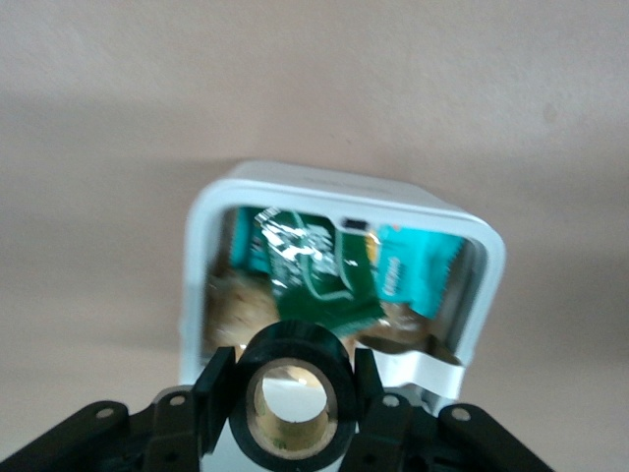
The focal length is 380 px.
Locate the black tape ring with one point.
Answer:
[295, 393]

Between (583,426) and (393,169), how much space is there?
0.333 metres

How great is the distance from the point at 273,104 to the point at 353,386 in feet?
0.650

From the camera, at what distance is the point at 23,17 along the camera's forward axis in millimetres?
240

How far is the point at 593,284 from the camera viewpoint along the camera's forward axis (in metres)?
0.326

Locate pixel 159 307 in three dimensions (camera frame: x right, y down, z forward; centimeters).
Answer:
(-13.0, 5.5, 31.2)

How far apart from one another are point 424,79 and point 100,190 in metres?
0.246

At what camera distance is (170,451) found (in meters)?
0.086

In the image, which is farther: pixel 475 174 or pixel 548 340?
pixel 548 340

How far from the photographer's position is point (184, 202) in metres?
0.284

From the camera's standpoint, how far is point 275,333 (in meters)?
0.146

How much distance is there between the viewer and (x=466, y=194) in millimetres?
294

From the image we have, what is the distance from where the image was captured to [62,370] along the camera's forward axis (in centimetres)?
32.8

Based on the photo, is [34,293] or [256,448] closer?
[256,448]

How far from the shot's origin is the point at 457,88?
0.267 m

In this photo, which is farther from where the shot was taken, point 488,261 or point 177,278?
point 177,278

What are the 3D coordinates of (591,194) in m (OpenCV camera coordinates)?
(0.217, -0.036, 0.299)

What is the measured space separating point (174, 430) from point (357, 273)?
0.379 ft
